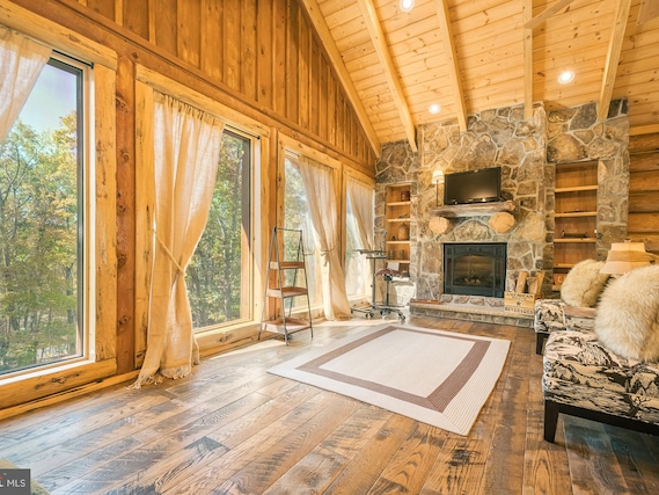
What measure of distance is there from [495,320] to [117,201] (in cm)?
486

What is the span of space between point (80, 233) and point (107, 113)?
35.4 inches

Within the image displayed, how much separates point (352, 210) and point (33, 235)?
4.17 meters

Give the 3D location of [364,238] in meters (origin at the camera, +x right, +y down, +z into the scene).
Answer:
(0.61, -0.17, 5.60)

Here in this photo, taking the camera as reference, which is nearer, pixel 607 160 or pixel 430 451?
pixel 430 451

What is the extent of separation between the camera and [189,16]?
9.13 ft

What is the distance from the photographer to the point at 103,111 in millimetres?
2221

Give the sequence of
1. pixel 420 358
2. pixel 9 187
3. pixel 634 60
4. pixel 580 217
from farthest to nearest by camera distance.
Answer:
pixel 580 217 > pixel 634 60 > pixel 420 358 > pixel 9 187

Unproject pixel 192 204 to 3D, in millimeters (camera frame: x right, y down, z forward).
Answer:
(-1233, -386, 2778)

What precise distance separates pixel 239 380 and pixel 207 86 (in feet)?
8.77

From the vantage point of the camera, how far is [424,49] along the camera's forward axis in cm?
434

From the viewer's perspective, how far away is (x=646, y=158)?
15.5ft

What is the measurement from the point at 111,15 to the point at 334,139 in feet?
10.2

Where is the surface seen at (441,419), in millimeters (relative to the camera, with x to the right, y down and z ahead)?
(678, 1038, 1914)

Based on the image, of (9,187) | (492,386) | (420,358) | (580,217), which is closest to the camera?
(9,187)

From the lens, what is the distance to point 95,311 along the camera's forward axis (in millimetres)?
2200

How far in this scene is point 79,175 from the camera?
2.21m

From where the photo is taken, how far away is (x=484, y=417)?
1.97 metres

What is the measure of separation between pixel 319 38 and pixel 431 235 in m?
3.50

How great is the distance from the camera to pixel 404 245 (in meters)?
6.13

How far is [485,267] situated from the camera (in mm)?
5063

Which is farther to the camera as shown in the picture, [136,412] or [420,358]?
[420,358]
